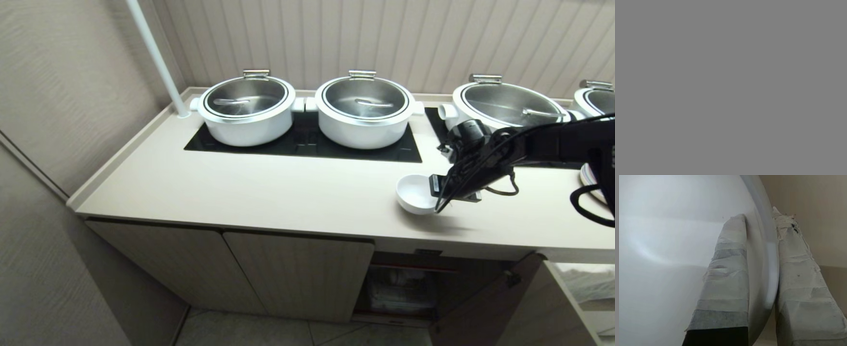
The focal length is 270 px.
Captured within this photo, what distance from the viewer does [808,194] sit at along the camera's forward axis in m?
0.157

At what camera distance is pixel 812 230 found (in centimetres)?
16.6

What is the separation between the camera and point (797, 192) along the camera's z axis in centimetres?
15.7

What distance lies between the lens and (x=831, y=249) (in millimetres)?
169

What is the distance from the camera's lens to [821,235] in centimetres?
16.8

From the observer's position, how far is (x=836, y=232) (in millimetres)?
167
